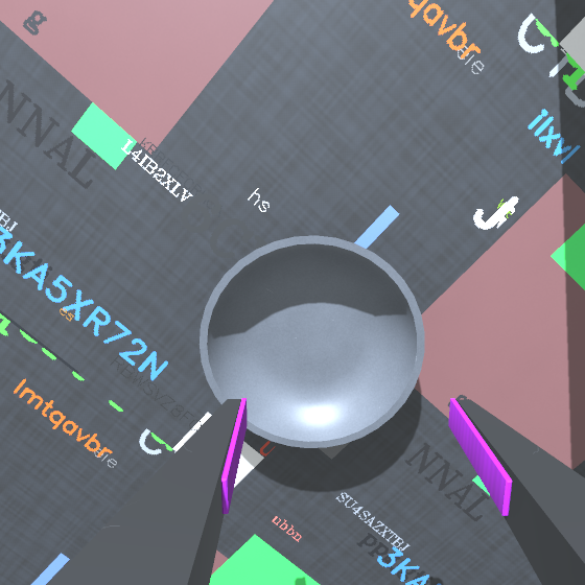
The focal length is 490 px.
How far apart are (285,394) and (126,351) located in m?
0.071

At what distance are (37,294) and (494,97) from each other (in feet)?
0.653

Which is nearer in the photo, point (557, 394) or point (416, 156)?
point (416, 156)

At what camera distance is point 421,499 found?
22.6 cm

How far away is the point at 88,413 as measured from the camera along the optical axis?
0.720ft

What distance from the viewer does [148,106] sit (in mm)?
187

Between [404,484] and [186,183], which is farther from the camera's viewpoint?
[404,484]

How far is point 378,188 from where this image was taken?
0.630 ft

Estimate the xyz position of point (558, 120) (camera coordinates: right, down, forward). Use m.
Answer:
(0.100, -0.065, 0.184)

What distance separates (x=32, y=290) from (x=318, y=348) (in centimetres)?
12.3

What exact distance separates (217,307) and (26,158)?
0.096m

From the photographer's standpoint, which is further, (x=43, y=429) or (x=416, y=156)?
(x=43, y=429)

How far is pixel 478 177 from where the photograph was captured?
0.623ft

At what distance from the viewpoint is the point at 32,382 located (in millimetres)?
217

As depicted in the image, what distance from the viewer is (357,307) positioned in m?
0.200

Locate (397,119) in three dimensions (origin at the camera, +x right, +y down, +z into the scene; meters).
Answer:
(0.040, -0.066, 0.186)

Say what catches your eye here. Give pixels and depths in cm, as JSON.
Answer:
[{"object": "bowl", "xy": [312, 341], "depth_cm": 20.4}]

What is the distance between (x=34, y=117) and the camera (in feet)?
0.620
